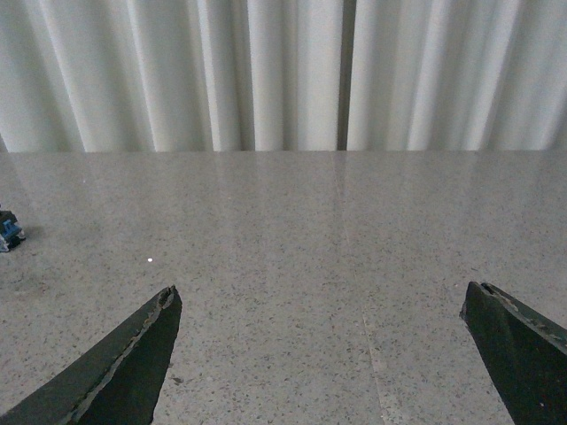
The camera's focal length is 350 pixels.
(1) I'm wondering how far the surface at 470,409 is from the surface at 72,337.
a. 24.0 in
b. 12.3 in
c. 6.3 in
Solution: b
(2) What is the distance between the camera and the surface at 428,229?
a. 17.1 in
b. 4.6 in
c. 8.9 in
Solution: a
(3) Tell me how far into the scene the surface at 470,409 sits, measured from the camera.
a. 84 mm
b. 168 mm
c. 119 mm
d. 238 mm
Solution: d
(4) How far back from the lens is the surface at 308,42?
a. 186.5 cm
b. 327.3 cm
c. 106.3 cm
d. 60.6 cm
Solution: d
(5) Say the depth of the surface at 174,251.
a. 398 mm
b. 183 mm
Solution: a
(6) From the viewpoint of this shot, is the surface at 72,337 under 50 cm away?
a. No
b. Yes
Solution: b
